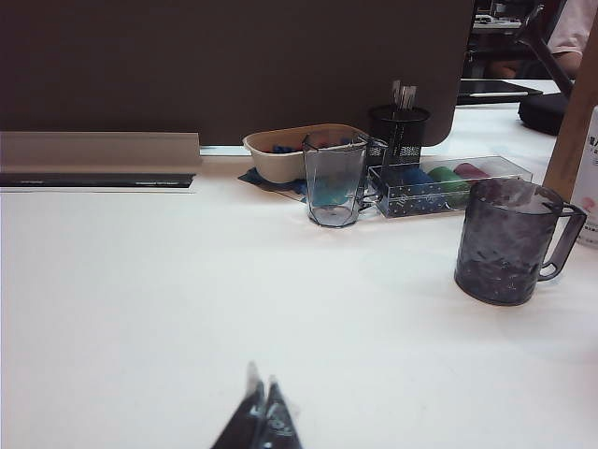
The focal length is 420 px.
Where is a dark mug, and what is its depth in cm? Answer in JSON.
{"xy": [509, 242], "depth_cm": 36.8}
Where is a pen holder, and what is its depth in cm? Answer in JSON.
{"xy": [400, 126], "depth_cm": 61.7}
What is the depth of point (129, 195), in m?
0.600
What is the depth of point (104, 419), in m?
0.289
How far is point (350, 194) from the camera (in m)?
0.508
